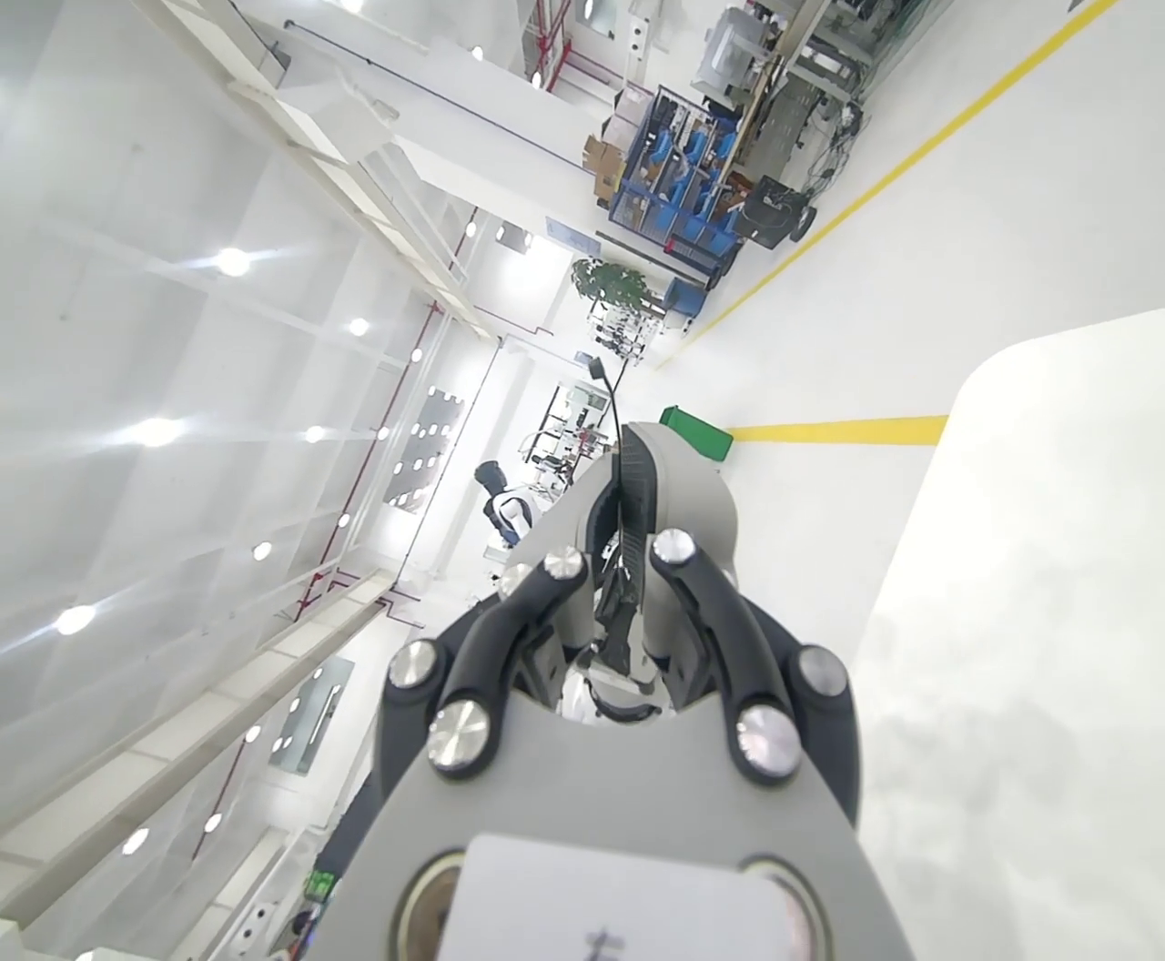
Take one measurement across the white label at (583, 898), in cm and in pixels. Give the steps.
True span ≈ 3.7 cm
Edge pixels: (454, 898), (781, 898)
Apparent span = 781 − 454 = 327 px
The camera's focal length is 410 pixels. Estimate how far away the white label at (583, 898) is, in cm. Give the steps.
Distance = focal length × true span ÷ apparent span = 410 × 3.7 ÷ 327 = 4.6 cm
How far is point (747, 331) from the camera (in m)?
3.314
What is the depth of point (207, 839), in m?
5.485
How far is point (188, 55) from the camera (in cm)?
316.5
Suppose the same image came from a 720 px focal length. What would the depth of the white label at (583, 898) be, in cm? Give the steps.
Distance = focal length × true span ÷ apparent span = 720 × 3.7 ÷ 327 = 8.1 cm
